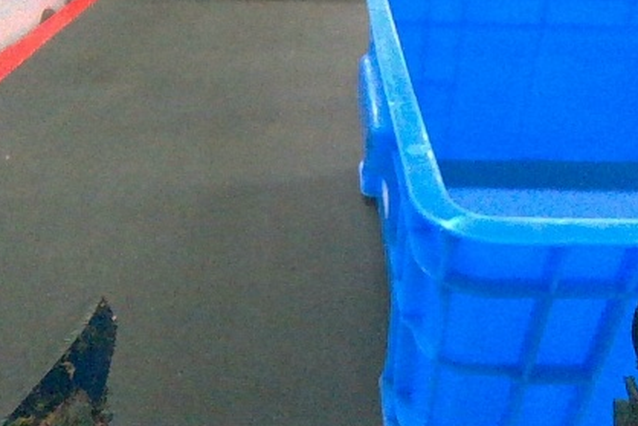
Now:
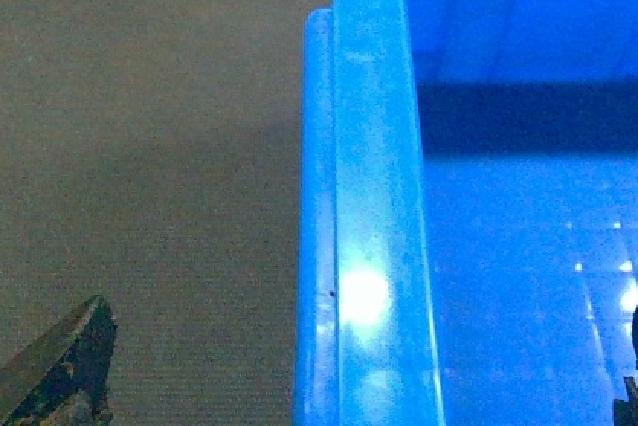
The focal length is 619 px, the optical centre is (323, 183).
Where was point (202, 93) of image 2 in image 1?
[276, 164]
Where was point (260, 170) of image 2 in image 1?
[314, 195]
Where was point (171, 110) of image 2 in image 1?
[259, 171]
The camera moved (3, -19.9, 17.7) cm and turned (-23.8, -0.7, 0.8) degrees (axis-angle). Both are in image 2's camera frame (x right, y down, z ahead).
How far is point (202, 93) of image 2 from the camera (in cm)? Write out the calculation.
In image 1: (276, 164)
Lens distortion: small
With the camera's turn undone = (276, 164) rotated by (23.8, 0.7, -0.8) degrees = (277, -112)
Disparity in y = -112 - 93 = -205 px
Pixels from centre = -112 - 183 = -295 px
Depth = (focal length × move down - pixels from centre × move ahead) / disparity = (619 × (-19.9) - (-295) × 17.7) / (-205) = (-12318.1 - (-5221.5)) / (-205) = -7096.6 / (-205) = 34.6 cm
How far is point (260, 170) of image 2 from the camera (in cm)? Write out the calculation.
In image 1: (314, 195)
Lens distortion: small
With the camera's turn undone = (314, 195) rotated by (23.8, 0.7, -0.8) degrees = (320, -76)
Disparity in y = -76 - 170 = -246 px
Pixels from centre = -76 - 183 = -259 px
Depth = (focal length × move down - pixels from centre × move ahead) / disparity = (619 × (-19.9) - (-259) × 17.7) / (-246) = (-12318.1 - (-4584.3)) / (-246) = -7733.8 / (-246) = 31.4 cm
